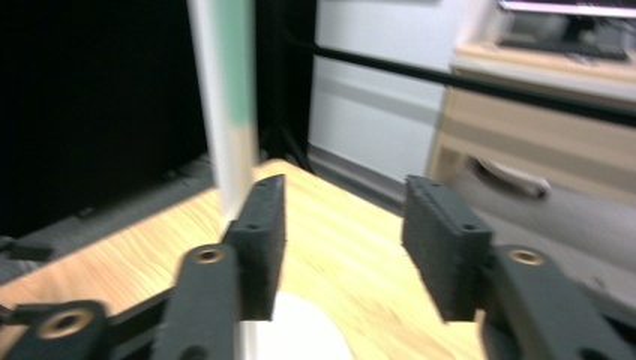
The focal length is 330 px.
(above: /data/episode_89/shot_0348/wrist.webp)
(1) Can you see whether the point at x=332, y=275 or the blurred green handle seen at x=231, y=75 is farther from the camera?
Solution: The point at x=332, y=275.
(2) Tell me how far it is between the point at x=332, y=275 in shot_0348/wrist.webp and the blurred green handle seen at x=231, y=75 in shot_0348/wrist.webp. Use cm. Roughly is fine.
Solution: Approximately 37 cm.
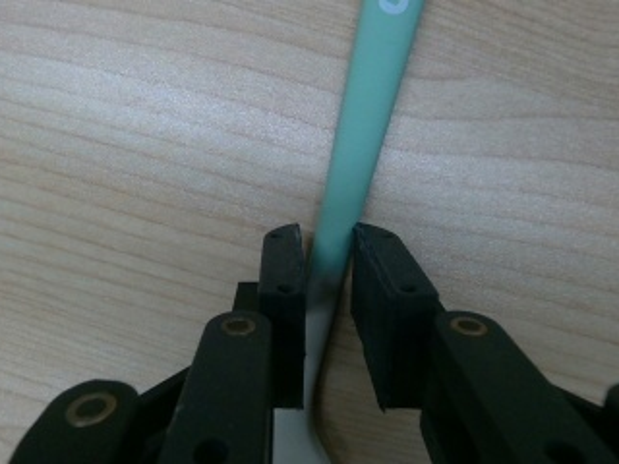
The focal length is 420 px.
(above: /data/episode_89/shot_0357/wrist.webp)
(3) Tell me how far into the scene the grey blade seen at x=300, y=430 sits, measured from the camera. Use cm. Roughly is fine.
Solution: Approximately 10 cm.
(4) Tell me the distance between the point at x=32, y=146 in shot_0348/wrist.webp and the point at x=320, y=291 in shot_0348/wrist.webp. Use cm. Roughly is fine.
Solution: Approximately 125 cm.
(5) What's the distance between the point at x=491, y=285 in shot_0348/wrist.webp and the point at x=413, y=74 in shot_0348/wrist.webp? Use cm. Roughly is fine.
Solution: Approximately 113 cm.
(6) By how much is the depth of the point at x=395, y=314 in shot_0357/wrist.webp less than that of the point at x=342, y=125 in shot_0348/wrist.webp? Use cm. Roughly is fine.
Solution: 171 cm.
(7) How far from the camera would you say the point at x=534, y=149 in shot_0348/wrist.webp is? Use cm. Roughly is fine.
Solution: Approximately 127 cm.
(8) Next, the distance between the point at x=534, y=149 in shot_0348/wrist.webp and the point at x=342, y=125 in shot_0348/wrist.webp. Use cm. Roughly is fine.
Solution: Approximately 90 cm.
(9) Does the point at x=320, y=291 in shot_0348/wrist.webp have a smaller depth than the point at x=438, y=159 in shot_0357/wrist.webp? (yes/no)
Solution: No.
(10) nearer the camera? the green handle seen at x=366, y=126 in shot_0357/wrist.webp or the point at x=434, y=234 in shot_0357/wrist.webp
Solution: The green handle seen at x=366, y=126 in shot_0357/wrist.webp.
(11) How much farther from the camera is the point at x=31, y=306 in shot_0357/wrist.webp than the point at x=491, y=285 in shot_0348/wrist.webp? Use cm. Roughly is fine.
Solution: 5 cm.
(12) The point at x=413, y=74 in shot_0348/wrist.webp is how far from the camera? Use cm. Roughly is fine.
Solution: Approximately 110 cm.
